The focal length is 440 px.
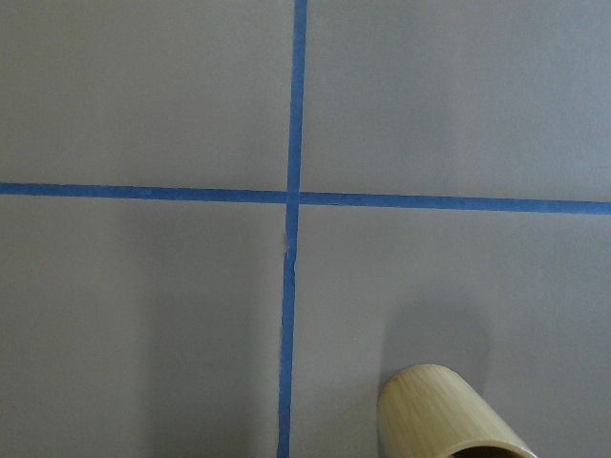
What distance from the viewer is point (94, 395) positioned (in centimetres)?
36.3

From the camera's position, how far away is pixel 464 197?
0.359 metres

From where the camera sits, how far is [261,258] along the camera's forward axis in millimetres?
361

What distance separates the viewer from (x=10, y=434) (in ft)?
1.193

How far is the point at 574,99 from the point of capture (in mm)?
359

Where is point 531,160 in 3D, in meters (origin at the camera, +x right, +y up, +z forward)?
(0.183, 0.054, 0.359)

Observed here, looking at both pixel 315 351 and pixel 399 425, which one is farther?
pixel 315 351

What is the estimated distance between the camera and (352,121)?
360mm

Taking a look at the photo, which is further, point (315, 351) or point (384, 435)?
point (315, 351)

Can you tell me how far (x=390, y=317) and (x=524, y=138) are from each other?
0.181 metres

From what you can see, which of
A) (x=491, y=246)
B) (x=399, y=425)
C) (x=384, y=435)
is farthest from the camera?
(x=491, y=246)

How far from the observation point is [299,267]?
0.361 metres

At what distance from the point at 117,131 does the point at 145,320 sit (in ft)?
0.515

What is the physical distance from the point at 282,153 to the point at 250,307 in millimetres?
129

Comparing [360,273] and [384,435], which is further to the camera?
[360,273]

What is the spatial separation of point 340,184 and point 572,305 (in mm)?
213

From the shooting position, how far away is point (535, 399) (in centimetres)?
35.8

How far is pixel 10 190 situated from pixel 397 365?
0.349 meters

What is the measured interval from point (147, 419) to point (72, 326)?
0.098 meters

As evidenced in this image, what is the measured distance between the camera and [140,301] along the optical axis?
362mm

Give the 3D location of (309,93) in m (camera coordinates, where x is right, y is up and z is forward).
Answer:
(0.003, 0.110, 0.361)

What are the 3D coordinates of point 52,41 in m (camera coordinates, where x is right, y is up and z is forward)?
(-0.211, 0.154, 0.363)

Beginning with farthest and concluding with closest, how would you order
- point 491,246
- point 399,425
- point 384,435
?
1. point 491,246
2. point 384,435
3. point 399,425
